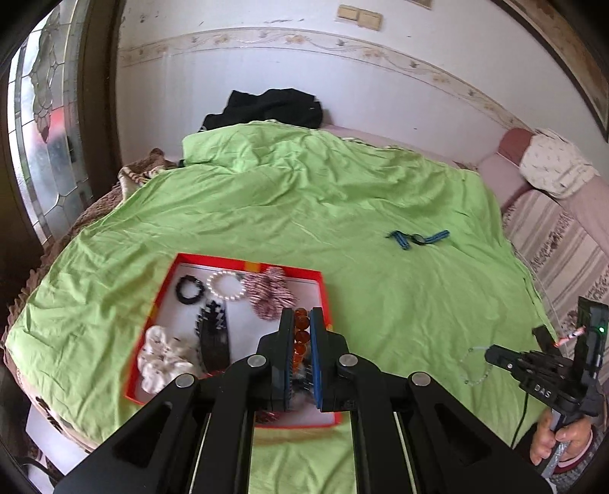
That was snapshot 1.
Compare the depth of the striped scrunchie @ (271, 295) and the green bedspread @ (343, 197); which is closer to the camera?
the striped scrunchie
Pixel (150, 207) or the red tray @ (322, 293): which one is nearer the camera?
the red tray @ (322, 293)
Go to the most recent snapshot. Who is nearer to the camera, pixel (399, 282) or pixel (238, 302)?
pixel (238, 302)
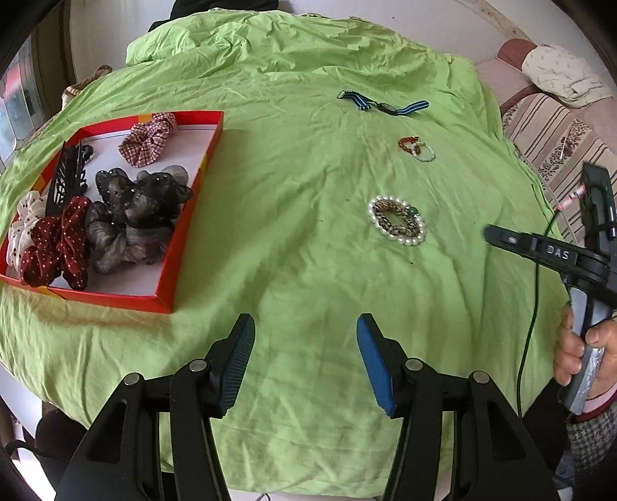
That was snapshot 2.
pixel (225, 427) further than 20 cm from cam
no
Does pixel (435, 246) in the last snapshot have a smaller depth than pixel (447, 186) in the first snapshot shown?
yes
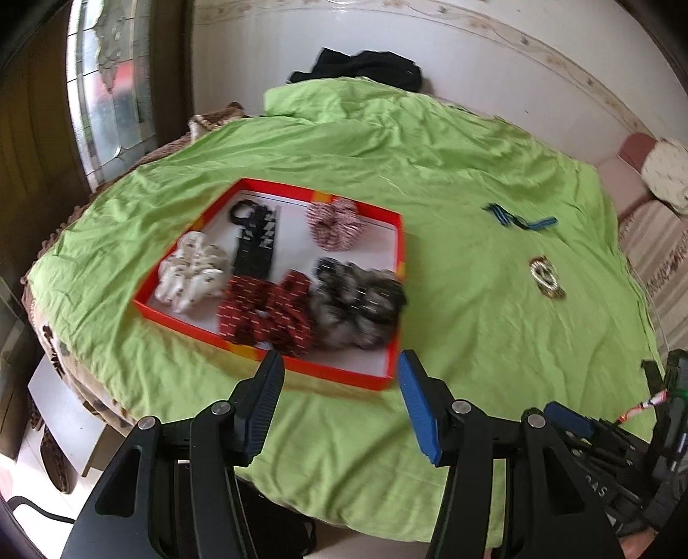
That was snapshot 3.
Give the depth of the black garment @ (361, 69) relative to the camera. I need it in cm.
58.9 cm
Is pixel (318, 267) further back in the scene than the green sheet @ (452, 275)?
no
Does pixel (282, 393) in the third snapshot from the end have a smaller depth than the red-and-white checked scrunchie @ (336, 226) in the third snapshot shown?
yes
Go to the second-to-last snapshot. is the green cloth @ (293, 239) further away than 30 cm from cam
no
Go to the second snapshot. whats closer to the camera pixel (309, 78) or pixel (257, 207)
pixel (257, 207)
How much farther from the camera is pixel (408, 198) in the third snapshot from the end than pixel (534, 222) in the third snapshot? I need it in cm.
15.0 cm
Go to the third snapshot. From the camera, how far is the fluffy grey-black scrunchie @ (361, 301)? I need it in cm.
22.7 cm
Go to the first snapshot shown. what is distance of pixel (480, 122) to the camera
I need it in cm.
71.4 cm
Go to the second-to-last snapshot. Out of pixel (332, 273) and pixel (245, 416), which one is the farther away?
pixel (332, 273)
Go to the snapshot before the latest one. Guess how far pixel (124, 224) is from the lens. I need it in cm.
12.8 cm
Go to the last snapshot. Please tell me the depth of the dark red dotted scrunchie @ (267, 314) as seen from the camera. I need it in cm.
21.7 cm
